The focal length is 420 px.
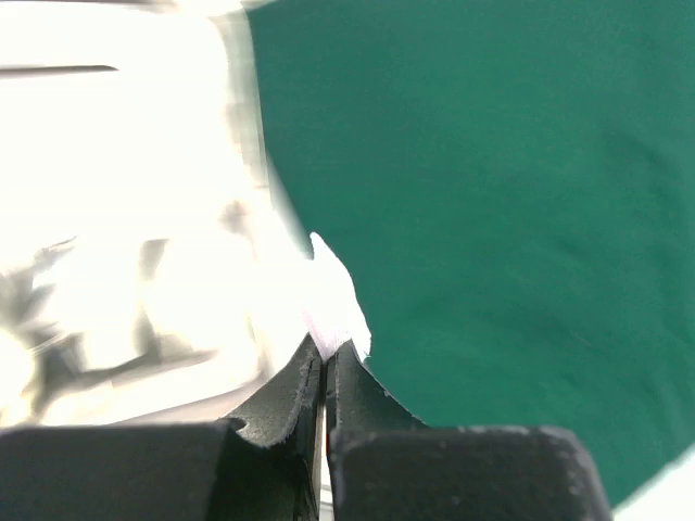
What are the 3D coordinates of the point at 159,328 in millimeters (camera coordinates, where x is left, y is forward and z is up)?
(116, 249, -38)

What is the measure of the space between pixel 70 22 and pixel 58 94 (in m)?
0.033

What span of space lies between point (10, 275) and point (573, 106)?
0.358 meters

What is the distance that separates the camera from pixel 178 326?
9.95 inches

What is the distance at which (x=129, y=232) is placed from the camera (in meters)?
0.226

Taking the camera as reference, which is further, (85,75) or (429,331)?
(429,331)

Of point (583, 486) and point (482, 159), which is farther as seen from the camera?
point (482, 159)

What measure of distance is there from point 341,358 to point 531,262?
0.252 metres

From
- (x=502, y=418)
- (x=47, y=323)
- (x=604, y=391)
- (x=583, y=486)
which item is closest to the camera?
(x=583, y=486)

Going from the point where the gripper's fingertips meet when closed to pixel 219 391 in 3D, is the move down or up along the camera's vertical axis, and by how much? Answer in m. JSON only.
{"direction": "down", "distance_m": 0.059}

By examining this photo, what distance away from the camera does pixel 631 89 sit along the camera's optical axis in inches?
11.85

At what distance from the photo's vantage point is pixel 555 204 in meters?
0.312

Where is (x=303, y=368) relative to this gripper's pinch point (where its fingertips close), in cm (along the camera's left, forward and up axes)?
(0.4, -4.4, -0.1)

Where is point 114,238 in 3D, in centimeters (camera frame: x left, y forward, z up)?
(12.8, 22.4, 1.4)

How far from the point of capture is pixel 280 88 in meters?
0.231

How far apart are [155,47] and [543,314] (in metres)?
0.321

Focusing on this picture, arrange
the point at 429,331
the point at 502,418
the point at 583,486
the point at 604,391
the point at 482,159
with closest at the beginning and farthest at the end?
the point at 583,486 < the point at 482,159 < the point at 429,331 < the point at 502,418 < the point at 604,391

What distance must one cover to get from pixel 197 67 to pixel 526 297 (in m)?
0.275

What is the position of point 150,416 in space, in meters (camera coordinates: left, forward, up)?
(0.128, 0.264, -0.096)

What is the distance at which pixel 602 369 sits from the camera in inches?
15.21

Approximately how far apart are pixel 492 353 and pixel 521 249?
8.7 cm

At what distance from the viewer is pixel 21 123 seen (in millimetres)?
198

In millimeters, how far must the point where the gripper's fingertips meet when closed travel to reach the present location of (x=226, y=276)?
126

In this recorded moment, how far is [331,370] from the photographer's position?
104mm

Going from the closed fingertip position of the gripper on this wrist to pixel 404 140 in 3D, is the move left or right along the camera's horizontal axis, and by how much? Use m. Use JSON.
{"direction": "right", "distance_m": 0.039}

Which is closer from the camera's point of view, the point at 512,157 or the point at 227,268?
the point at 227,268

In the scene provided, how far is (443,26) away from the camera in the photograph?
0.247 m
